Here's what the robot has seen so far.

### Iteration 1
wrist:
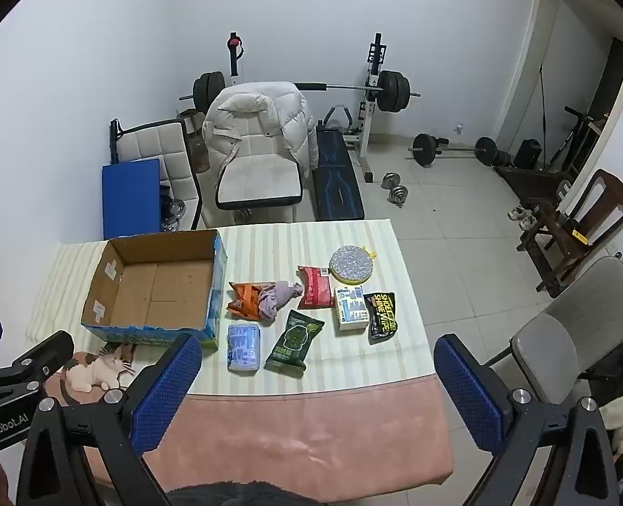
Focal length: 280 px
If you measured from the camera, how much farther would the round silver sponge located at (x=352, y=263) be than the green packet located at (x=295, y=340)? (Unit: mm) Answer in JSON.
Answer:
{"estimate_mm": 141}

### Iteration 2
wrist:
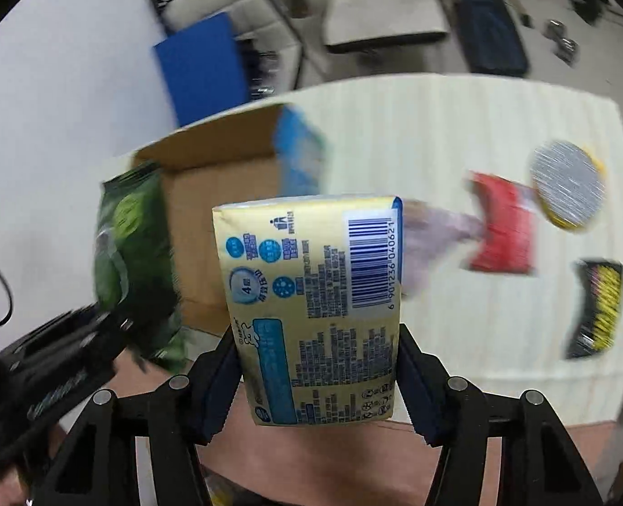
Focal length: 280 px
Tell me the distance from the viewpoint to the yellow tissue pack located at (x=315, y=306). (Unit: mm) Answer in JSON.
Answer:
{"estimate_mm": 88}
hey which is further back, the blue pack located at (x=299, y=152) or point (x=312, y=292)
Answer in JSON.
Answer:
{"estimate": "blue pack located at (x=299, y=152)"}
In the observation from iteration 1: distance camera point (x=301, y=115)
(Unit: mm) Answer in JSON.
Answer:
{"estimate_mm": 1324}
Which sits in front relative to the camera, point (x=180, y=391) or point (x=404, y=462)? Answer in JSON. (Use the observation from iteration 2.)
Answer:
{"estimate": "point (x=180, y=391)"}
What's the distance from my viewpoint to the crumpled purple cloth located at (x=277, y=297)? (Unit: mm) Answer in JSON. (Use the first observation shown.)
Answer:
{"estimate_mm": 601}
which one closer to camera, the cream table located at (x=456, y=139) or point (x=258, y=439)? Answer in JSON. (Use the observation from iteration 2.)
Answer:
{"estimate": "cream table located at (x=456, y=139)"}
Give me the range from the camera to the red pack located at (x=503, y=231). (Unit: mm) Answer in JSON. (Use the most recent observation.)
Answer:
{"estimate_mm": 239}
